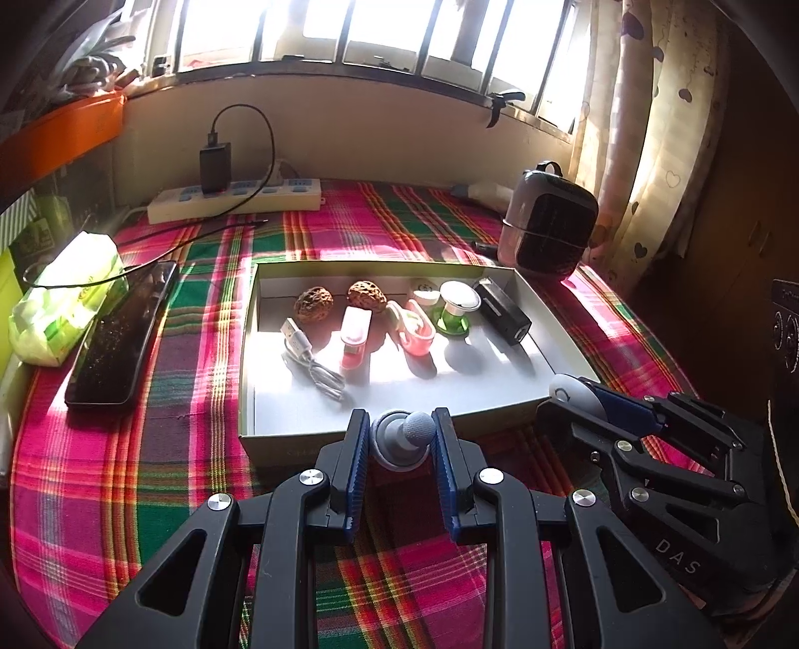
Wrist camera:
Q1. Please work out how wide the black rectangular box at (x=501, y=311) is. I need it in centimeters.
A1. 2.9 cm

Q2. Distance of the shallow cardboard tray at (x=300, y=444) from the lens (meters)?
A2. 0.134 m

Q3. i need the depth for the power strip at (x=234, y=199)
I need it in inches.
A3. 13.0 in

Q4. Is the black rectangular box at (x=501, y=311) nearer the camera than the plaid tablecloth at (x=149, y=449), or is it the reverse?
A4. The plaid tablecloth

